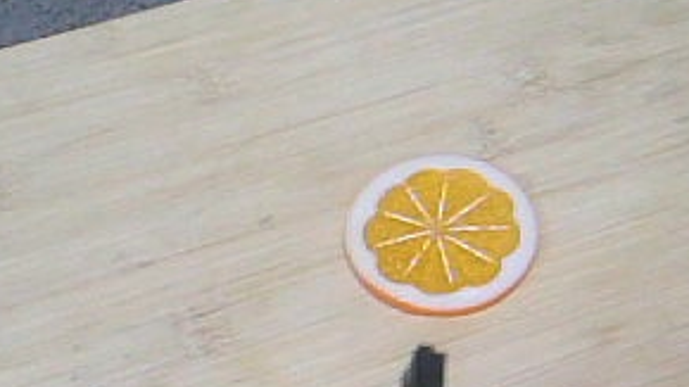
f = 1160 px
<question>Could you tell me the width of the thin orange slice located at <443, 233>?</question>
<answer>Roughly 5.6 cm.</answer>
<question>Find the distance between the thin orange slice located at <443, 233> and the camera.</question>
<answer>Roughly 34.5 cm.</answer>
